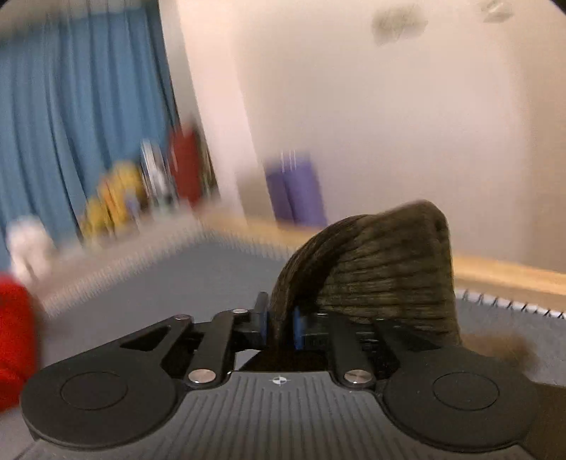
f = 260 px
Query: Need depth of point (173, 159) from the camera.
Result: 115.4cm.
Query: Need depth of point (126, 144) from the camera.
Result: 144.9cm.
Query: Need depth of point (248, 125) from the camera.
Result: 122.4cm.
Query: Need depth of point (65, 265) from the camera.
Result: 82.8cm.
